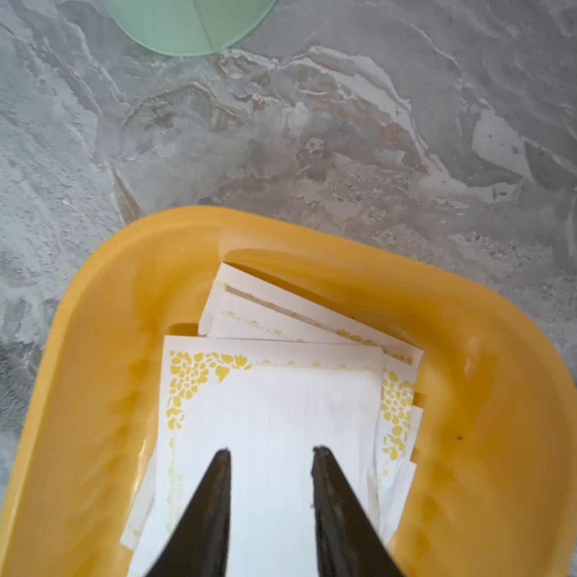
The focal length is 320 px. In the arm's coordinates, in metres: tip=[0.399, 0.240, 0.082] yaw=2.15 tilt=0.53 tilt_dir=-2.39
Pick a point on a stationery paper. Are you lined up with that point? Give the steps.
Stationery paper: pixel (267, 399)
Where the gripper would land: (289, 408)
Error right in the picture: about -0.010 m
Error up in the picture: about 0.003 m
Picture right, in the arm's axes = (cos(yaw), sin(yaw)) = (cos(2.15), sin(2.15)) = (-0.547, 0.837)
Picture up, in the arm's axes = (-sin(yaw), cos(yaw)) = (-0.837, -0.547)
Move = error right * picture right + error up * picture up = -0.010 * (-0.547, 0.837) + 0.003 * (-0.837, -0.547) = (0.003, -0.010) m
New position = tip + move = (0.399, 0.240) + (0.003, -0.010) = (0.402, 0.230) m
Length of the move = sqrt(0.003^2 + (-0.010)^2) = 0.010 m
Lined up (within 0.02 m)? 0.010 < 0.02, so yes
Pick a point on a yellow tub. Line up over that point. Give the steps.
Yellow tub: pixel (501, 485)
Where the gripper would land: (289, 408)
Error right in the picture: about 0.079 m
Error up in the picture: about -0.016 m
Picture right, in the arm's axes = (cos(yaw), sin(yaw)) = (cos(2.15), sin(2.15)) = (-0.547, 0.837)
Picture up, in the arm's axes = (-sin(yaw), cos(yaw)) = (-0.837, -0.547)
Move = error right * picture right + error up * picture up = 0.079 * (-0.547, 0.837) + (-0.016) * (-0.837, -0.547) = (-0.030, 0.075) m
New position = tip + move = (0.399, 0.240) + (-0.030, 0.075) = (0.369, 0.315) m
Length of the move = sqrt((-0.030)^2 + 0.075^2) = 0.081 m
Already lined up (within 0.02 m)? 0.081 >= 0.02, so no
